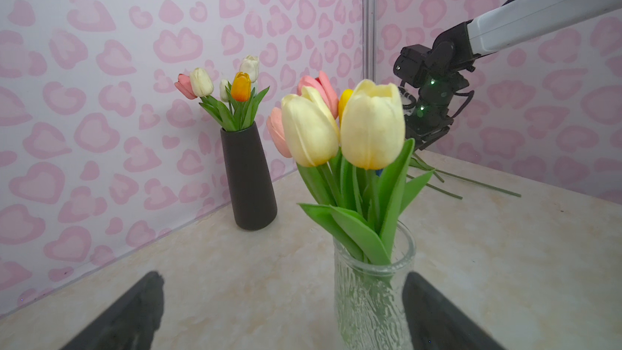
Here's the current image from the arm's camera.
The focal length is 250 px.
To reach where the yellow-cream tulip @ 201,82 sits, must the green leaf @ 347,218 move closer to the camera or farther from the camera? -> Farther.
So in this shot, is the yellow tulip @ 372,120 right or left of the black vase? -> Right.
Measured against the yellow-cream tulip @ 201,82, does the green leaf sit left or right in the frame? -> Right.
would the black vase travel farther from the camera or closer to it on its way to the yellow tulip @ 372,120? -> Closer.
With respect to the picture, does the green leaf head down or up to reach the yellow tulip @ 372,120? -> Up.
